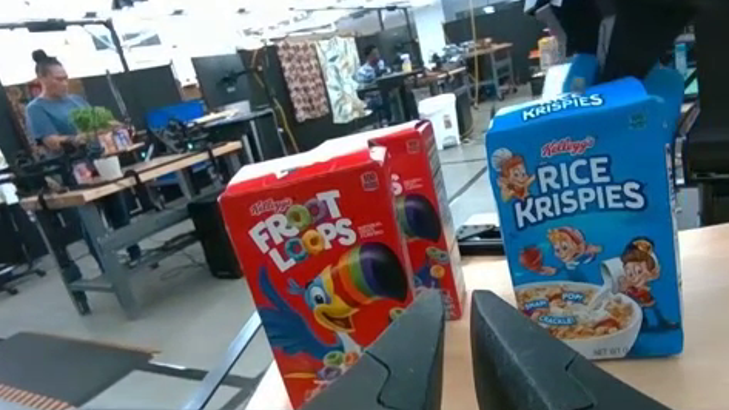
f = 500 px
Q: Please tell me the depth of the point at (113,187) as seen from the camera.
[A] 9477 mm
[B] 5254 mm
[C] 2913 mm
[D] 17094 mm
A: [C]
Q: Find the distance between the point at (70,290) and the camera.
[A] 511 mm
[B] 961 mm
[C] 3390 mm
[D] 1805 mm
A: [C]
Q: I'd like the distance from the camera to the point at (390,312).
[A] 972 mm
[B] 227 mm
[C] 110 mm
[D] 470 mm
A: [B]
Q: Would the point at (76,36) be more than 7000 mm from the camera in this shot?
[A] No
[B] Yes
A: [A]
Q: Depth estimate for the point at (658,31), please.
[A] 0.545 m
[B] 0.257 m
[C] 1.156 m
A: [B]
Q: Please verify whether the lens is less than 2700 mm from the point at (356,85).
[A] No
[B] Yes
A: [A]
